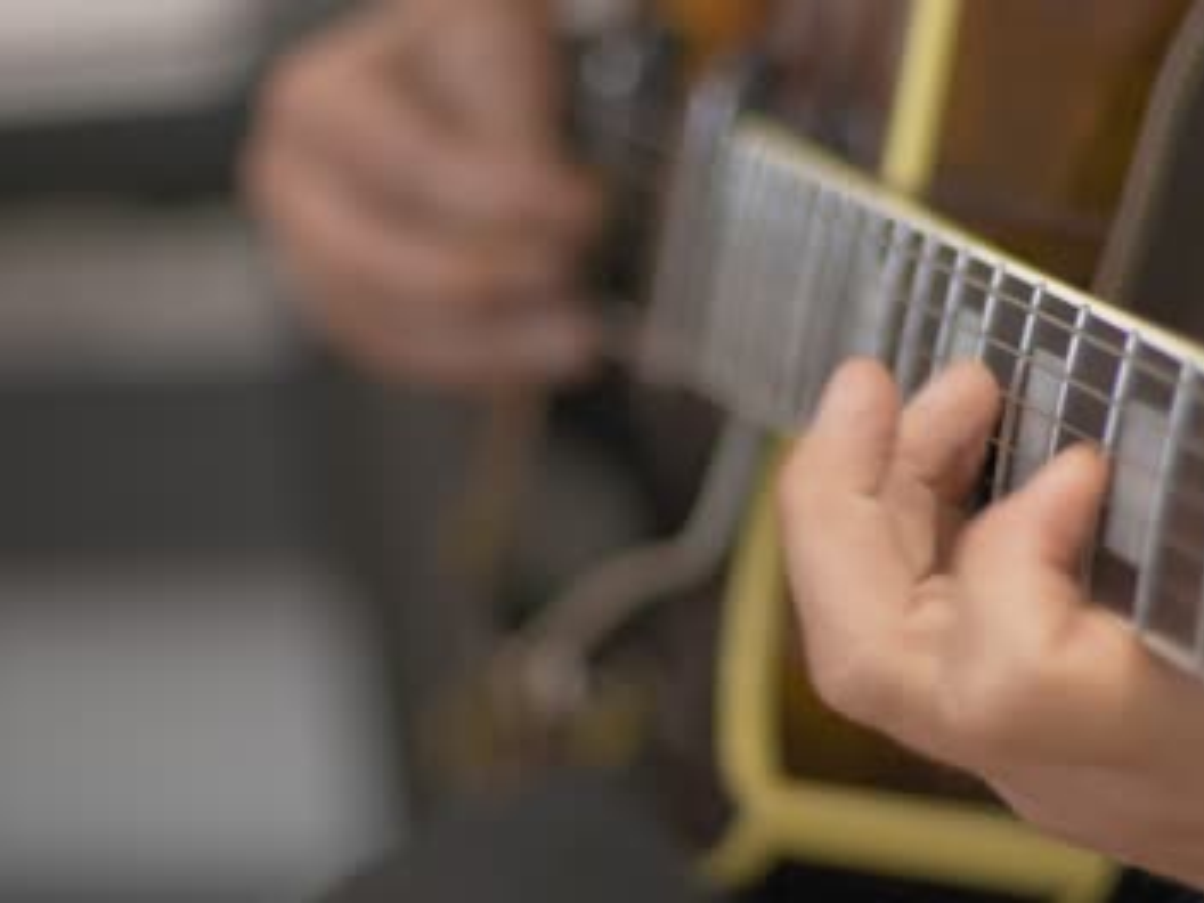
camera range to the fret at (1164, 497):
55.9 centimetres
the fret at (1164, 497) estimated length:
4.9 centimetres
